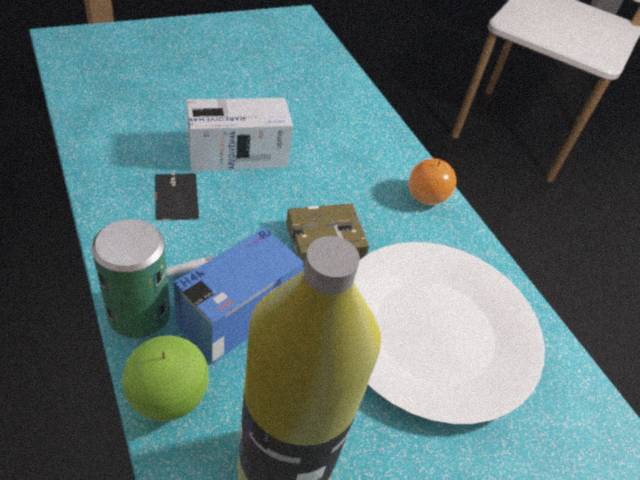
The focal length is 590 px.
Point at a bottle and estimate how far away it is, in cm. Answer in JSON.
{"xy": [306, 368], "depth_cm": 35.7}
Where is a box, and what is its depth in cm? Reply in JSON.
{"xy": [231, 292], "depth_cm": 59.2}
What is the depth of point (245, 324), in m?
0.622
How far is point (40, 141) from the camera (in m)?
1.948
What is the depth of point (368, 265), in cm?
72.1
